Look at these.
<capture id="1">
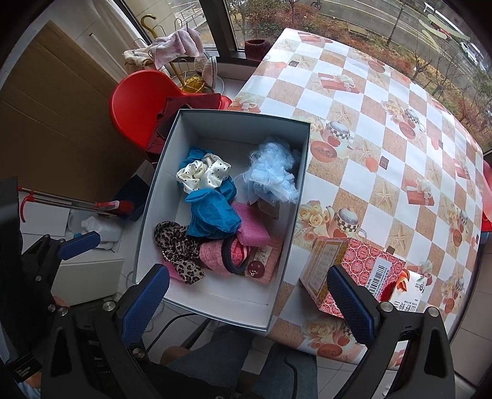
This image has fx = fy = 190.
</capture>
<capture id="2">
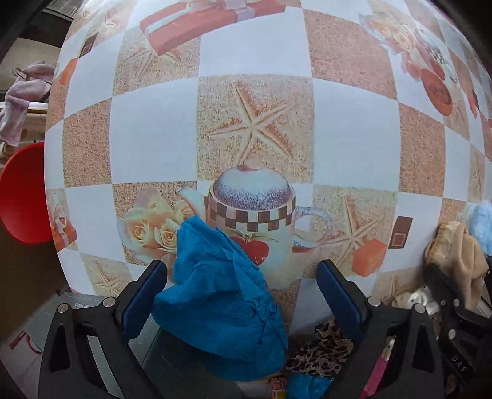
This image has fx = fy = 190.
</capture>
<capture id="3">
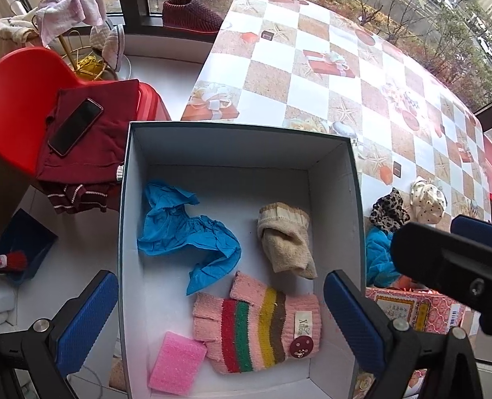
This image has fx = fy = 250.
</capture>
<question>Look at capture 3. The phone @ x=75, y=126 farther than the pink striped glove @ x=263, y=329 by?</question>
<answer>24.7 cm</answer>
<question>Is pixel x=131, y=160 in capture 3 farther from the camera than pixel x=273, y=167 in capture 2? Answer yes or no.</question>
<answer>Yes</answer>
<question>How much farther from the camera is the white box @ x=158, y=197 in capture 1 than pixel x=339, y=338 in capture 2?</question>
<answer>17.7 cm</answer>
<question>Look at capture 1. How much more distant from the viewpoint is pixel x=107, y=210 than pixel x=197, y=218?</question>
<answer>53.2 cm</answer>
